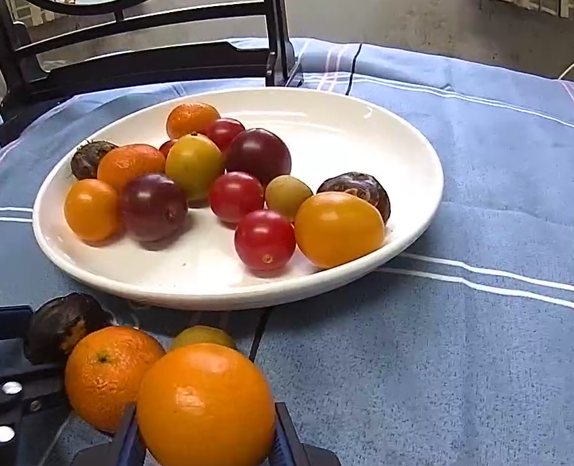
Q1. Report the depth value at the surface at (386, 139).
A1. The surface at (386, 139) appears at a camera distance of 28.9 centimeters.

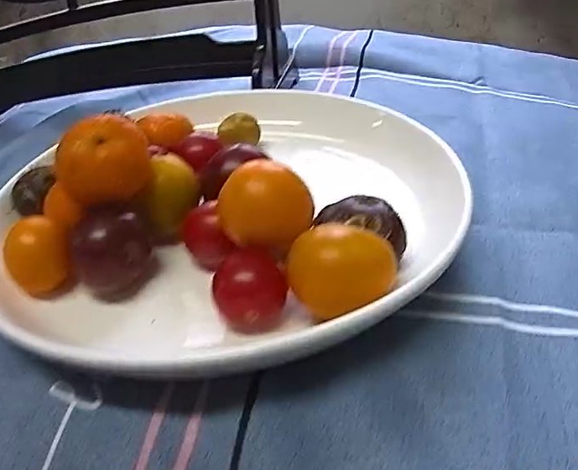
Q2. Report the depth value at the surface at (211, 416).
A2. The surface at (211, 416) appears at a camera distance of 17.5 centimeters.

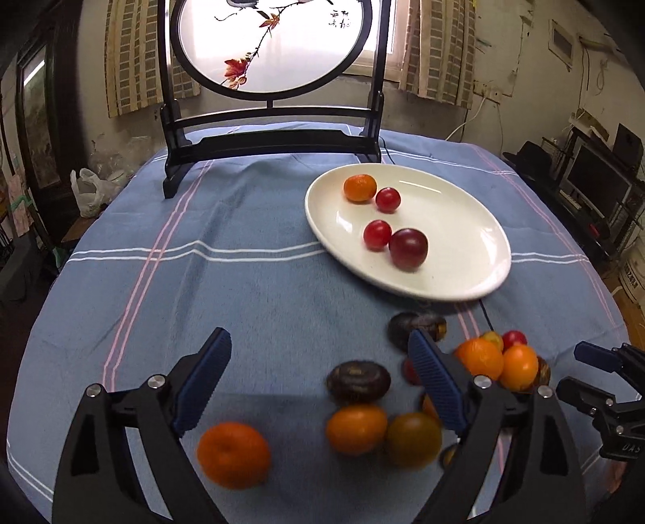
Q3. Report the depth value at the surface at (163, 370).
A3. The surface at (163, 370) appears at a camera distance of 15.7 centimeters.

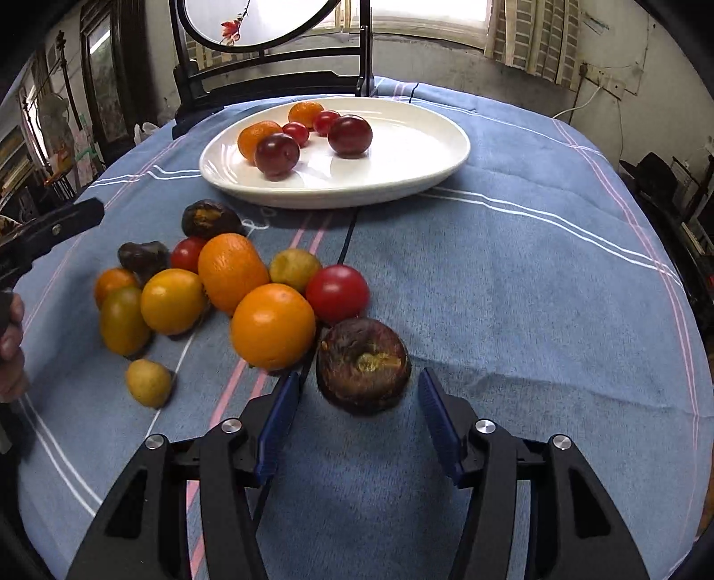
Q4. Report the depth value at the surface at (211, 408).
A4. The surface at (211, 408) appears at a camera distance of 11.4 centimeters.

